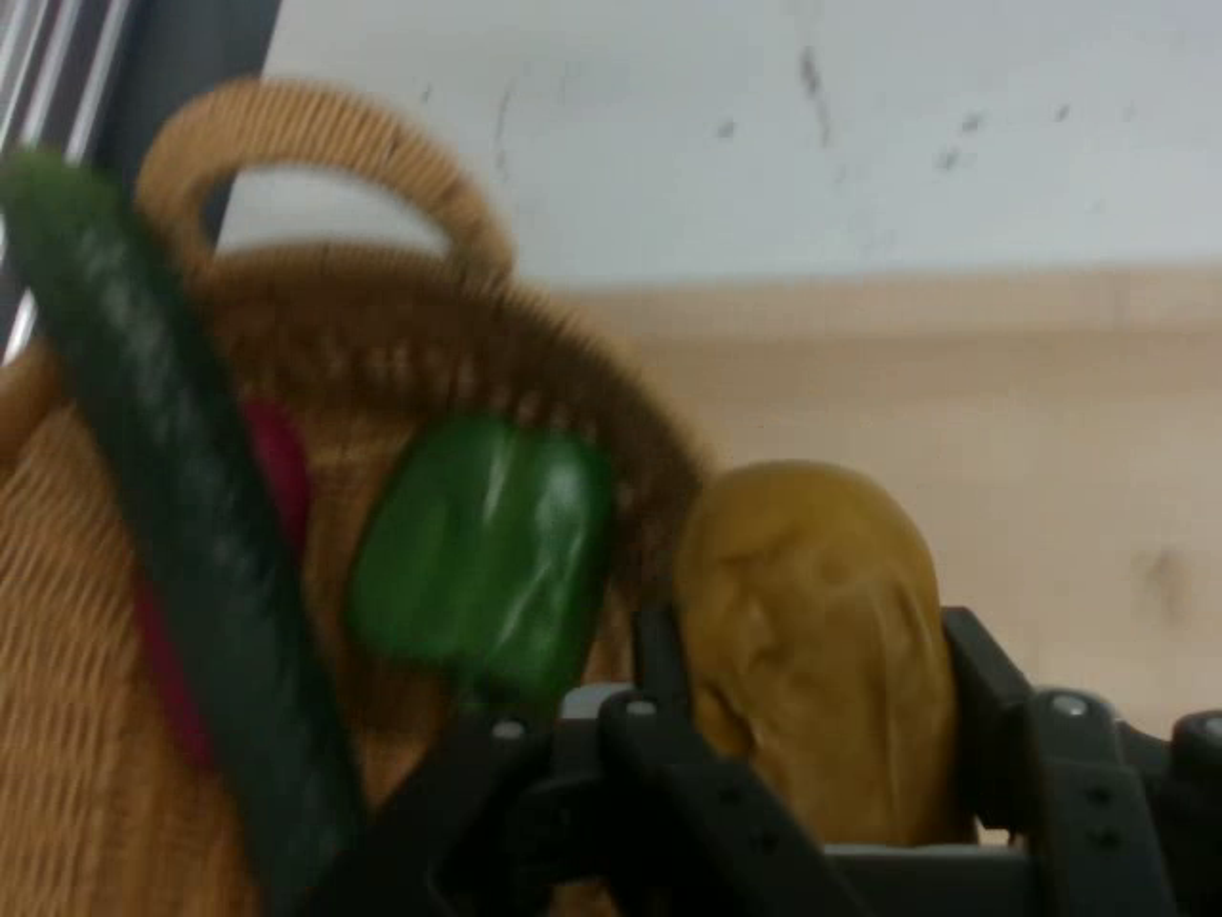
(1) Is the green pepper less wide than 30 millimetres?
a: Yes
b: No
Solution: b: No
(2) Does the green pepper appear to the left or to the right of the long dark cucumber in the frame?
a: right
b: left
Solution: a: right
